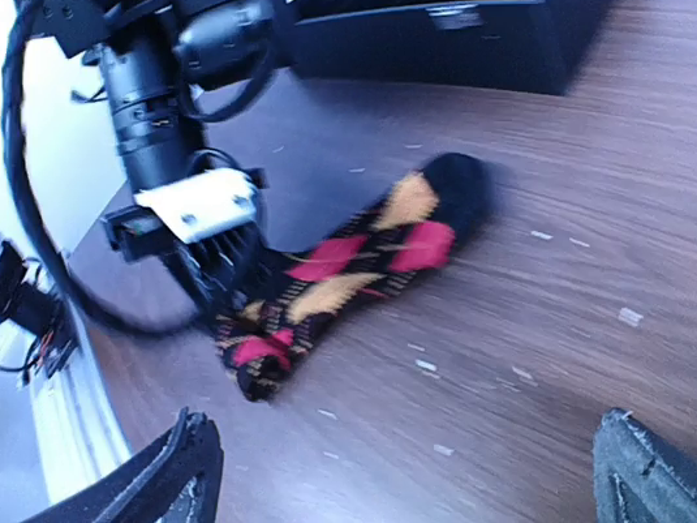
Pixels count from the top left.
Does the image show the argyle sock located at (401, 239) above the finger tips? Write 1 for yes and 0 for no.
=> 1
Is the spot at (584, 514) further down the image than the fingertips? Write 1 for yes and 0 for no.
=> 1
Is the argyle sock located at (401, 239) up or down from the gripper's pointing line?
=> down
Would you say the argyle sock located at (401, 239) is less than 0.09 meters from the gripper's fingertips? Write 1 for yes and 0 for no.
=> 0
